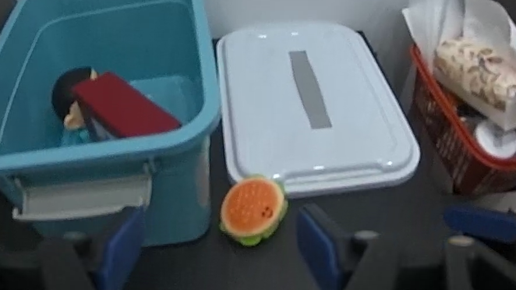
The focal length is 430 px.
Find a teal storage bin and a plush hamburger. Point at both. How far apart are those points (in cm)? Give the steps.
Teal storage bin: pixel (84, 157), depth ≈ 25.7 cm
Plush hamburger: pixel (252, 209), depth ≈ 36.5 cm
Difference across the image ≈ 12.5 cm
Depth difference = 36.5 - 25.7 = 10.8 cm
Total distance = sqrt(difference across the image^2 + depth difference^2) = sqrt(12.5^2 + 10.8^2) = 16.5 cm
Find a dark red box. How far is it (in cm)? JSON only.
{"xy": [127, 105], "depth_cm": 34.7}
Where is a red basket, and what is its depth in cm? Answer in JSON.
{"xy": [486, 145], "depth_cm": 37.5}
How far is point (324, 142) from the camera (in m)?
0.429
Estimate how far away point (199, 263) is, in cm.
36.1
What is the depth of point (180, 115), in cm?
49.3
